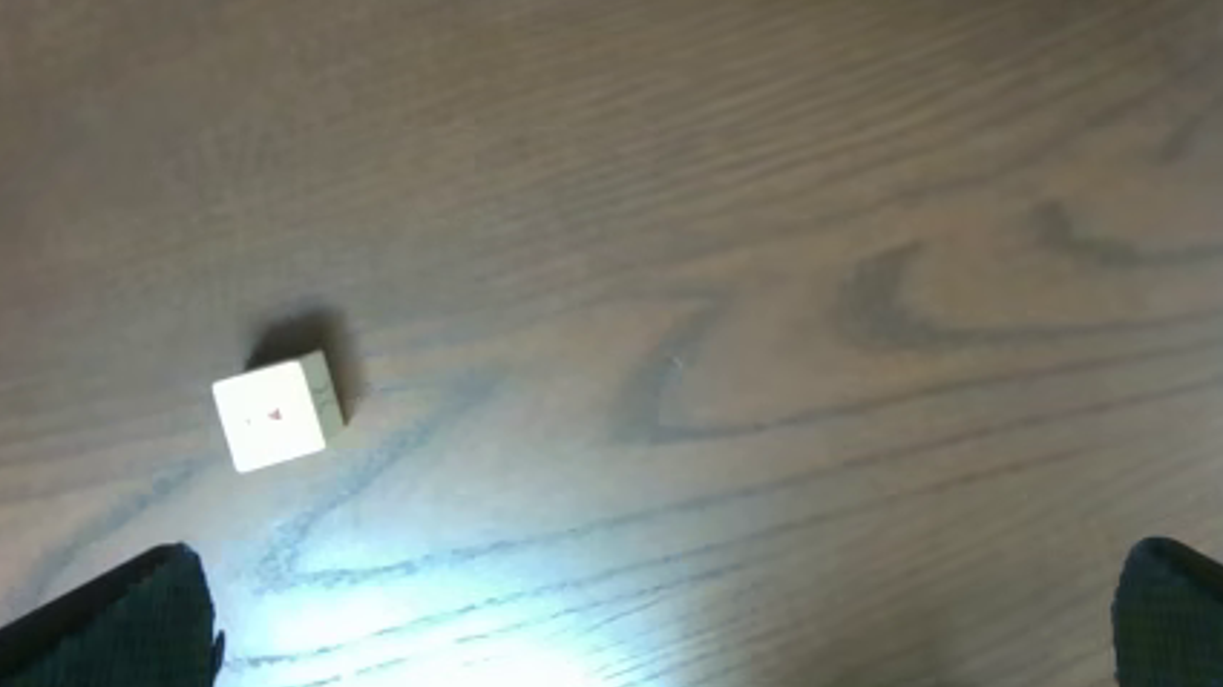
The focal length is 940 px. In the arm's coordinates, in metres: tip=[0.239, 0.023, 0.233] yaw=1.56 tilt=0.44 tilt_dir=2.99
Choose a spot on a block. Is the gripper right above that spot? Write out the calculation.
Block: at (277, 403)
Where the gripper would land: (608, 371)
Gap right in the image ≈ -0.108 m
Gap up in the image ≈ -0.007 m
Image right, in the arm's axes = (cos(yaw), sin(yaw)) = (cos(1.56), sin(1.56)) = (0.011, 1.000)
Image up, in the arm's axes = (-sin(yaw), cos(yaw)) = (-1.000, 0.011)
Move = gap right × image right + gap up × image up = -0.108 × (0.011, 1.000) + (-0.007) × (-1.000, 0.011) = (0.006, -0.108) m
Goal = tip + move = (0.239, 0.023) + (0.006, -0.108) = (0.245, -0.085) m
Length of the move = √(0.006² + (-0.108)²) = 0.108 m
Lined up (within 0.02 m)? 0.108 ≥ 0.02, so no
